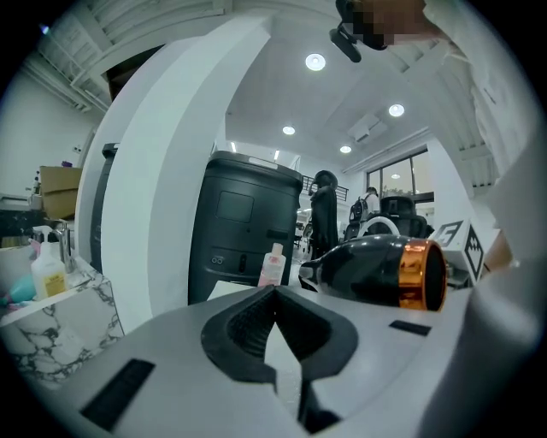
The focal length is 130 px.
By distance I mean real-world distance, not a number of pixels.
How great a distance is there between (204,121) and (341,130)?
19.597ft

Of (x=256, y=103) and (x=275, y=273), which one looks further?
(x=256, y=103)

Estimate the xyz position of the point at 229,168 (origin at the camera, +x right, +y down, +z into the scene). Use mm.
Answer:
(-207, -240, 553)

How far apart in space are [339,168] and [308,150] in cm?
202.5

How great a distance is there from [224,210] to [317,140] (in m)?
6.175

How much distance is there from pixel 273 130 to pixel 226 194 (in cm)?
585.6

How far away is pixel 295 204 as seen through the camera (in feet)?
2.252

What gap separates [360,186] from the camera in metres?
5.800

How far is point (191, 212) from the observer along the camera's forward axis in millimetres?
434

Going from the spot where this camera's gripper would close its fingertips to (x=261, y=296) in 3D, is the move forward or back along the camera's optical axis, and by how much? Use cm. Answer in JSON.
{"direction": "back", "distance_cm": 2.3}

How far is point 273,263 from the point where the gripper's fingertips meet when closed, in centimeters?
27.5

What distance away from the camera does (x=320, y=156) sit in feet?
19.670

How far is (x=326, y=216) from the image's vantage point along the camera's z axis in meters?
0.701

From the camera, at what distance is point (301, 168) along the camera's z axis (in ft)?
19.855

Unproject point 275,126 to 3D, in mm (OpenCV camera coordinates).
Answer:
(56, -4002, 4776)

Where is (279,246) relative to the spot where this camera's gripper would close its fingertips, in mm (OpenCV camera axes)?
(9, 28, 277)

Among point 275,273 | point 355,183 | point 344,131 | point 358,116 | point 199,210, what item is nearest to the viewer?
point 275,273

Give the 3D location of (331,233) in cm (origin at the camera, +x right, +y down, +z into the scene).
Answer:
(31.5, 7.2, 67.7)

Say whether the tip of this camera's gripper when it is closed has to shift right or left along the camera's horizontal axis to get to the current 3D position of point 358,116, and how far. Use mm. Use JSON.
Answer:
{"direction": "right", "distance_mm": 3086}

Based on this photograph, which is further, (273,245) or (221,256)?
(221,256)

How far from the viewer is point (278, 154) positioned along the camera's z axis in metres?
5.956

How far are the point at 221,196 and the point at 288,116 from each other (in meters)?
5.490

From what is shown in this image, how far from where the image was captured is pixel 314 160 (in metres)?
6.137

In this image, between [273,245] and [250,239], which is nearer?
[273,245]

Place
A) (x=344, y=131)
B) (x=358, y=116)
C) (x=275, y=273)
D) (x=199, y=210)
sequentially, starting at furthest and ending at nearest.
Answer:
(x=344, y=131) > (x=358, y=116) > (x=199, y=210) > (x=275, y=273)

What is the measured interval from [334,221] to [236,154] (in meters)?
0.593

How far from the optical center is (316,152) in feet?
19.149
